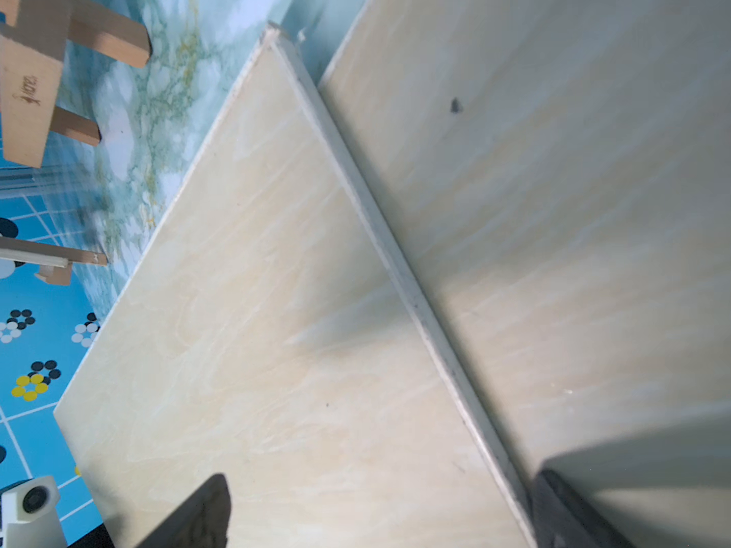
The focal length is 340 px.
[request] From the camera's perspective on the wrist, up or down to point at the plywood board at 597,152?
[reply] Up
